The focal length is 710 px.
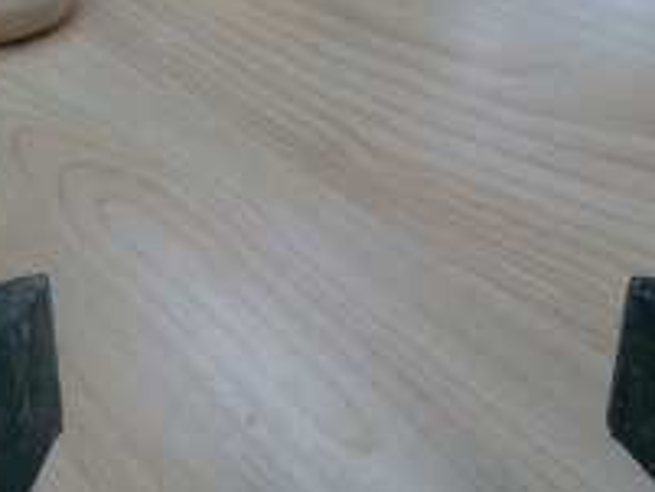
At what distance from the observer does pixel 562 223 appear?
0.174 metres

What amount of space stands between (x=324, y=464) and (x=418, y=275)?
0.052 metres

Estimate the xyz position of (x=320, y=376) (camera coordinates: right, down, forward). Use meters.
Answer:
(-0.002, 0.027, 0.146)

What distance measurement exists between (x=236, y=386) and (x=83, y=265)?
5.7 cm

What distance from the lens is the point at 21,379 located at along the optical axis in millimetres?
81

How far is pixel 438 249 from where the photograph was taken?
170mm

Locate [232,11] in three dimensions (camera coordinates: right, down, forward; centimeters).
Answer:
(-3.6, -8.7, 26.5)

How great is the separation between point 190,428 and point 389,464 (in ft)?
0.131

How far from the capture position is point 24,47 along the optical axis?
0.259 m

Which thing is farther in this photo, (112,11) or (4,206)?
(112,11)

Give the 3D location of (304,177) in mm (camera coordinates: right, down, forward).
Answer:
(-7, -18, 192)

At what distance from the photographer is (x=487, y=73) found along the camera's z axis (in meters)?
0.223

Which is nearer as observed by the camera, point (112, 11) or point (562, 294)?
point (562, 294)

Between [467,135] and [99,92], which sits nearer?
[467,135]

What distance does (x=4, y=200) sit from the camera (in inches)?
7.69

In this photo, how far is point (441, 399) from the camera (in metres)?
0.141

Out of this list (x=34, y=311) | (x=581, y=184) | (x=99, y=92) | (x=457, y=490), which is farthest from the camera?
(x=99, y=92)

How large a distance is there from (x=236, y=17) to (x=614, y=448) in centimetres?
19.7

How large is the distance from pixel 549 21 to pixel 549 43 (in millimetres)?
14

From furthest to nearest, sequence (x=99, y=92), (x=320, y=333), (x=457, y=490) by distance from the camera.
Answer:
(x=99, y=92), (x=320, y=333), (x=457, y=490)

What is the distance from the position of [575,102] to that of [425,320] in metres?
0.092

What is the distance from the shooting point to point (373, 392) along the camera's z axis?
0.143 meters

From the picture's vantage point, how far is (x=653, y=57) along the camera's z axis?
0.727 ft
